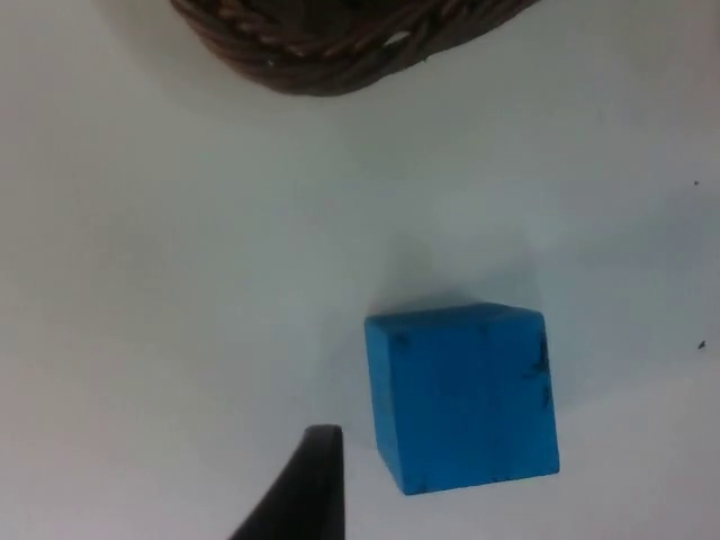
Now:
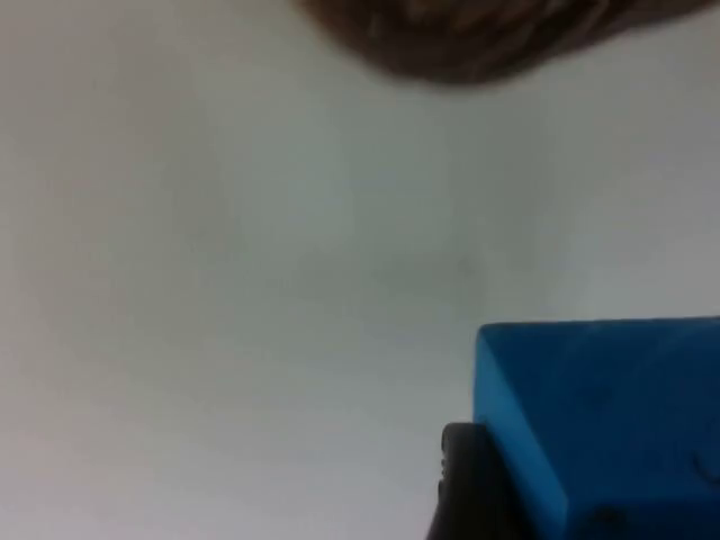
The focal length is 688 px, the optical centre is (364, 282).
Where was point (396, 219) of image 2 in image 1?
[327, 183]
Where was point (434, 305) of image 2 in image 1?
[368, 250]
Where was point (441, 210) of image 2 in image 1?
[363, 172]
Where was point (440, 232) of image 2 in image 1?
[365, 190]
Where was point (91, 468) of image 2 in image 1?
[99, 414]
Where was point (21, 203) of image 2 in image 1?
[20, 200]
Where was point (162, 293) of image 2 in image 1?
[142, 262]
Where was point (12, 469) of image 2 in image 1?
[34, 421]
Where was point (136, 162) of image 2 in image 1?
[109, 158]
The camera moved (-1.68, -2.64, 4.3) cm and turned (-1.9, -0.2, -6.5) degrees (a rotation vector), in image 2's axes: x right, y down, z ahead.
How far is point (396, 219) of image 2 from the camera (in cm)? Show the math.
In image 1: (327, 183)
Lens distortion: small
With the camera's turn undone = (327, 183) rotated by (1.9, 0.2, 6.5) degrees = (342, 156)
Disparity in y = 156 - 219 = -63 px
Pixels from centre = 156 - 282 = -126 px
Depth = (focal length · move down - pixels from centre · move ahead) / disparity = (688 · (-2.64) - (-126) · 4.3) / (-63) = (-1816.32 - (-541.8)) / (-63) = -1274.52 / (-63) = 20.2 cm
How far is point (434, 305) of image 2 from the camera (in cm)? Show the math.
In image 1: (368, 250)
Lens distortion: small
With the camera's turn undone = (368, 250) rotated by (1.9, 0.2, 6.5) degrees = (375, 228)
Disparity in y = 228 - 305 = -77 px
Pixels from centre = 228 - 282 = -54 px
Depth = (focal length · move down - pixels from centre · move ahead) / disparity = (688 · (-2.64) - (-54) · 4.3) / (-77) = (-1816.32 - (-232.2)) / (-77) = -1584.12 / (-77) = 20.6 cm
